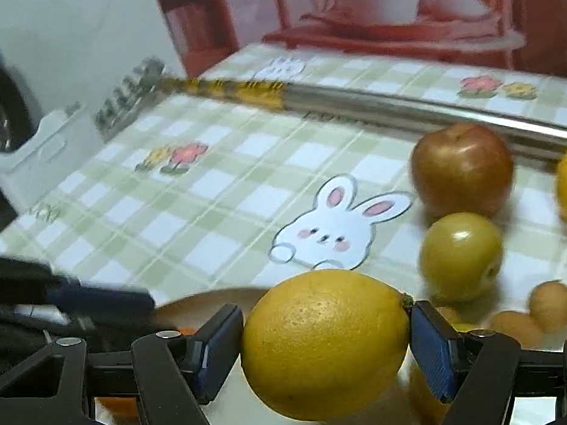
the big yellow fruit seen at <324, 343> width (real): 0.048 metres
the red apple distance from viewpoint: 0.256 metres
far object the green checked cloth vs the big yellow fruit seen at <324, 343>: The green checked cloth
